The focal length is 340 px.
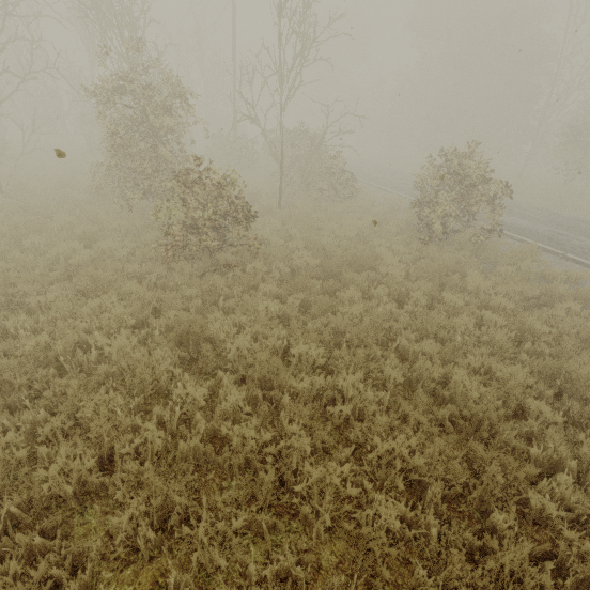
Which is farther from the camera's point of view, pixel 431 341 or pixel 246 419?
pixel 431 341

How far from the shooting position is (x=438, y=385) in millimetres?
5535

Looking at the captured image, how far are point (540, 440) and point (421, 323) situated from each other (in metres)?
2.82

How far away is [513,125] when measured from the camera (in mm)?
28935

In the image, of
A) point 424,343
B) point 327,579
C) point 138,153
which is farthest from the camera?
point 138,153

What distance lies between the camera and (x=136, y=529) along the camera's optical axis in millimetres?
3332

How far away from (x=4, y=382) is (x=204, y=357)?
2.65 meters

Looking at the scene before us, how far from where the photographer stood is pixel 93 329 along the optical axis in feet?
19.2

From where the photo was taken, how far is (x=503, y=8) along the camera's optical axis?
31.5 m

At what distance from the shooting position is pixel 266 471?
4201mm

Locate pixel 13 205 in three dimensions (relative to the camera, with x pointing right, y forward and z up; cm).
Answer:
(-926, 1078, 295)

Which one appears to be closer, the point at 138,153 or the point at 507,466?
the point at 507,466

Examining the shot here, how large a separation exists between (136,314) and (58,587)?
156 inches

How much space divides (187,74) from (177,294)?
112 ft

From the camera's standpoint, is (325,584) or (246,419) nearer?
(325,584)

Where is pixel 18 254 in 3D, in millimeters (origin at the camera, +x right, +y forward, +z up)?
(-6731, 8060, 994)

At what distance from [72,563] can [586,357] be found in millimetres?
8084

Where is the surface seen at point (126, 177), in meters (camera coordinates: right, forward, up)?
(-5.28, 10.34, 3.69)

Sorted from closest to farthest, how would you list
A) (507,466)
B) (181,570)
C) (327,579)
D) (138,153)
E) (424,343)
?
(181,570) < (327,579) < (507,466) < (424,343) < (138,153)

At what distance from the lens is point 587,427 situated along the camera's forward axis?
5.20m

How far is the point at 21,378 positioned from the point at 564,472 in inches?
273

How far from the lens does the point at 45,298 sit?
642 cm

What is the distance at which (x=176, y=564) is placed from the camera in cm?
336
